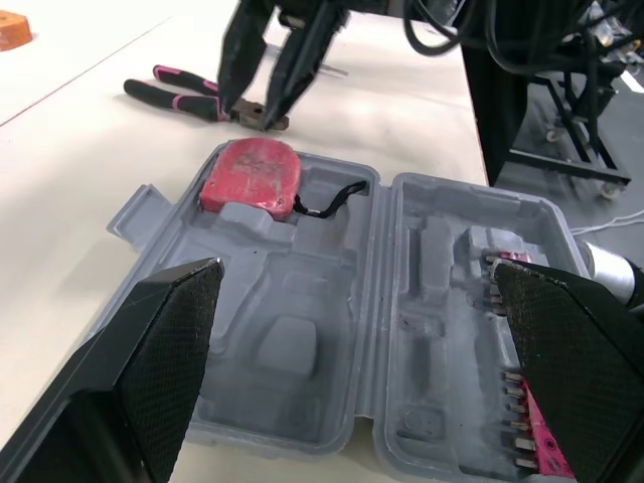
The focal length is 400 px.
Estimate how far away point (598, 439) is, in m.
0.065
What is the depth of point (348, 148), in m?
0.344
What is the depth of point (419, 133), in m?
0.381
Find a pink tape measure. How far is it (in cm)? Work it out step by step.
Pixel: (252, 173)
Edge pixels: (211, 171), (299, 182)
Span in pixels = √((299 − 211)² + (182 − 171)²) = 89 px
True span ≈ 5.7 cm
Depth = focal length × true span ÷ span in pixels = 400 × 5.7 ÷ 89 = 25.6 cm
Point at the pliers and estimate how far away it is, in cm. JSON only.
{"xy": [203, 106], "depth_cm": 33.3}
